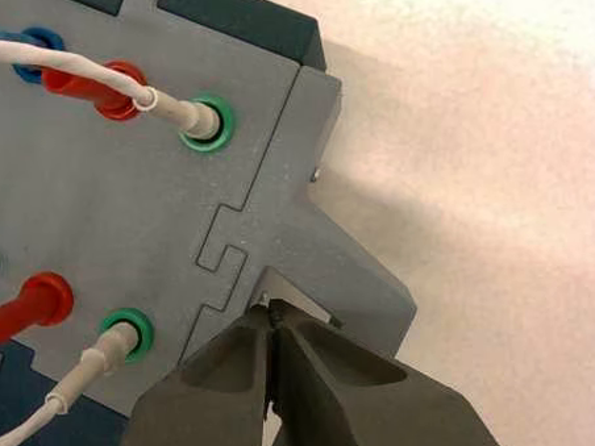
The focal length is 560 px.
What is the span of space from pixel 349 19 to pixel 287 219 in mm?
108

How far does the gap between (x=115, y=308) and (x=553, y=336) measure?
0.531ft

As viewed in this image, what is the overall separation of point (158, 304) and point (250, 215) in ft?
0.11

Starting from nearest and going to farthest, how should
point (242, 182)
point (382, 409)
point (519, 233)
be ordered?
point (382, 409), point (242, 182), point (519, 233)

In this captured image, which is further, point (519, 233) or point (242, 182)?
point (519, 233)

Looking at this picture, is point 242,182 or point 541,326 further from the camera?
point 541,326

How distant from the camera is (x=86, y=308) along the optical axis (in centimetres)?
13.9

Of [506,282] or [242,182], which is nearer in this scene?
[242,182]

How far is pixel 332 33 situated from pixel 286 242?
10.8 cm

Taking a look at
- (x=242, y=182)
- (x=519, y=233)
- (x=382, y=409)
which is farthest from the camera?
(x=519, y=233)

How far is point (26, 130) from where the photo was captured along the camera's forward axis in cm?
13.5

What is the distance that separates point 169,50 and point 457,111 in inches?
4.68

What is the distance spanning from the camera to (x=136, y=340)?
13.5 centimetres

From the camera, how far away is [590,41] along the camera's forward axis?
20.4 cm

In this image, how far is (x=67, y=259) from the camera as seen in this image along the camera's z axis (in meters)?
0.14

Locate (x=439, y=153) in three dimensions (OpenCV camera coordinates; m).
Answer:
(0.051, -0.025, 0.212)

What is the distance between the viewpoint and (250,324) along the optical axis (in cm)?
11.8

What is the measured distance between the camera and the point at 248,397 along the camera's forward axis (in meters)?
0.08

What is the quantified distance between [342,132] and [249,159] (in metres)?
0.09

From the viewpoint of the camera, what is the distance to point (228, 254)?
134 mm

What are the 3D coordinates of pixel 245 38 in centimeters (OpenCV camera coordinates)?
(-1.2, -4.2, 12.8)

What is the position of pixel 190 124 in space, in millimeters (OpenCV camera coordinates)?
(-22, -20, 111)

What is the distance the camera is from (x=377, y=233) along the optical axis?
0.713 feet
